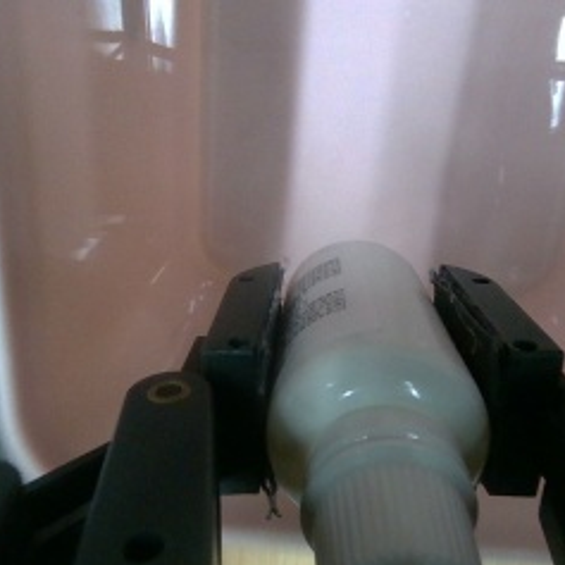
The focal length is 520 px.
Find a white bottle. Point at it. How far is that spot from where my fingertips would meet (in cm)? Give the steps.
Where the fingertips would meet: at (347, 315), depth ≈ 11.2 cm
White bottle: at (380, 430), depth ≈ 6.5 cm
Ahead = object depth − fingertip depth = 6.5 − 11.2 = -4.7 cm
Right of the fingertips ≈ 0.0 cm
Down from the fingertips ≈ 1.2 cm
Total distance = √(ahead² + right² + down²) = √((-4.7)² + 0.0² + 1.2²) = 4.9 cm
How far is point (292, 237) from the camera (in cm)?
20.7
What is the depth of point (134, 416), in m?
0.07
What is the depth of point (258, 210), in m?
0.20
